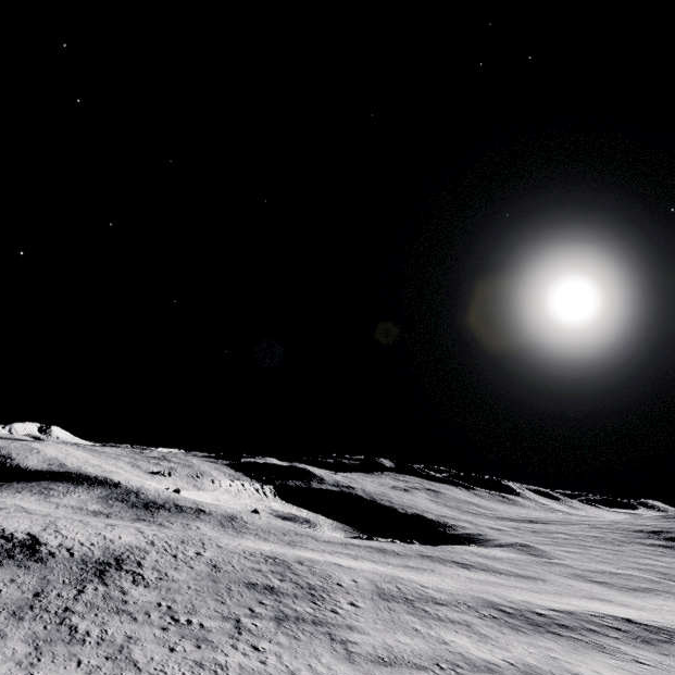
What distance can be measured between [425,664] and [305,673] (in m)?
8.11

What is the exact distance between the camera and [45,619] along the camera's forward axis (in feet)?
71.5

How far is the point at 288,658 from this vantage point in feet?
67.3

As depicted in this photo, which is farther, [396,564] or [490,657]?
[396,564]

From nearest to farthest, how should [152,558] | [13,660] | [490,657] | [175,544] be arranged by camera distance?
[13,660] → [490,657] → [152,558] → [175,544]

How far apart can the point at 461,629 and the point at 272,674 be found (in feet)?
61.2

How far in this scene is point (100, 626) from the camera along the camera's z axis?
21.8 m

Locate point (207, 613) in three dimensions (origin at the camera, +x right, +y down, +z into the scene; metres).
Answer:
(-9.82, 21.02, 25.64)

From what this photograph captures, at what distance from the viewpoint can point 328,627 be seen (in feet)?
84.8

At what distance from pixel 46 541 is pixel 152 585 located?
15.3 meters

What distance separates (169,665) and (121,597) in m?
11.7

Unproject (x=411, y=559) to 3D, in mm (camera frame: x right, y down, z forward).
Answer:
(15044, 46016, 70100)

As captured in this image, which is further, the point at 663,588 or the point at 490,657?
the point at 663,588

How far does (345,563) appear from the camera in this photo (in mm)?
50442

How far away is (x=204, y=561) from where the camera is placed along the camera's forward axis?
37.7 m

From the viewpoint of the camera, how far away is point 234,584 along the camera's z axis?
32.6 metres

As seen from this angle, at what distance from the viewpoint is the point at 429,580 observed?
46.0m

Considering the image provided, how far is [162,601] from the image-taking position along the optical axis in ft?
87.7

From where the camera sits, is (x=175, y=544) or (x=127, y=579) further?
(x=175, y=544)

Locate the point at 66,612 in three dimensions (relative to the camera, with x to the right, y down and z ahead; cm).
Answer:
(-1831, 1884, 2302)

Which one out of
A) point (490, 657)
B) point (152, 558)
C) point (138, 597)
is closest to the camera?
point (490, 657)

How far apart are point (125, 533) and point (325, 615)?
30197 mm

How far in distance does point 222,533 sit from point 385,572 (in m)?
40.1
